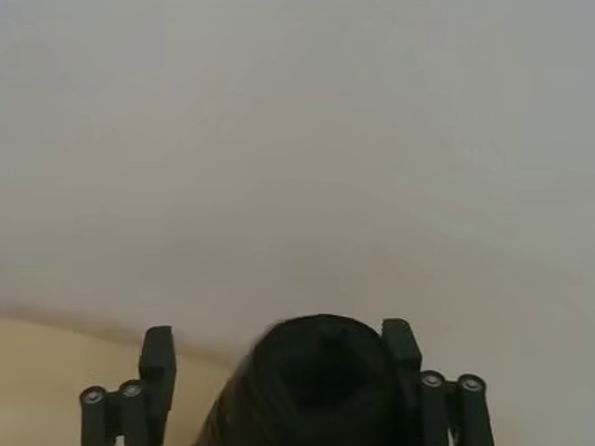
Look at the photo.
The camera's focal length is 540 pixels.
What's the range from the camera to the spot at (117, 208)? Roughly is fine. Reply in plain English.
Looking through the camera, the spot at (117, 208) is about 246 millimeters away.

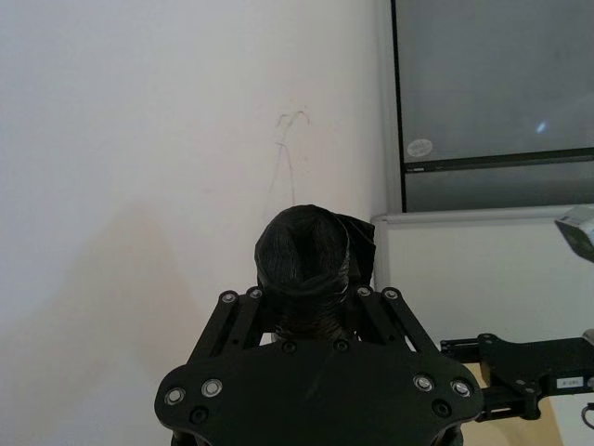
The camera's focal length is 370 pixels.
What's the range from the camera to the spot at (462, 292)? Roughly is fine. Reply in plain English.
Looking through the camera, the spot at (462, 292) is about 852 millimeters away.

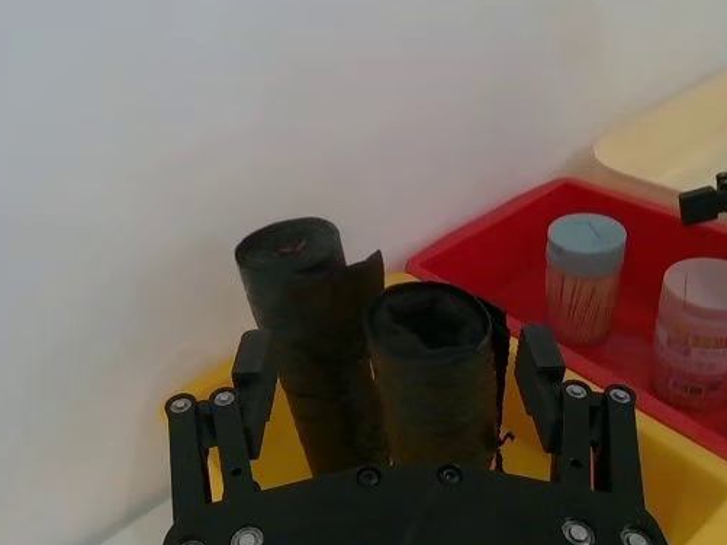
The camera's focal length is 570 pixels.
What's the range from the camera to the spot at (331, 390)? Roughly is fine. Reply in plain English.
Looking through the camera, the spot at (331, 390) is about 263 millimeters away.

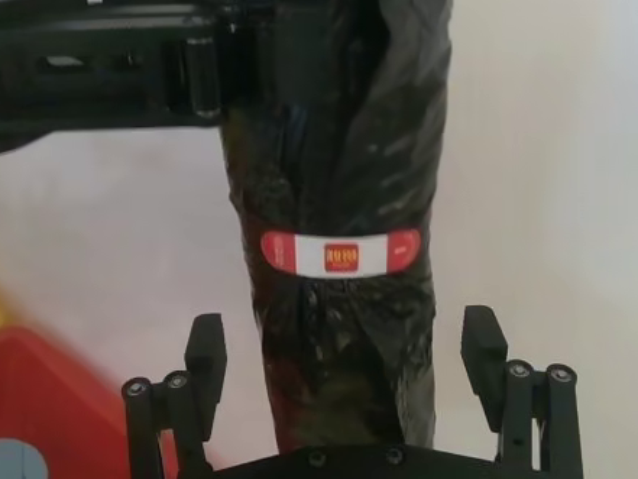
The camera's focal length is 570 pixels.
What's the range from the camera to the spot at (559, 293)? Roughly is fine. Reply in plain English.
Looking through the camera, the spot at (559, 293) is about 223 millimeters away.

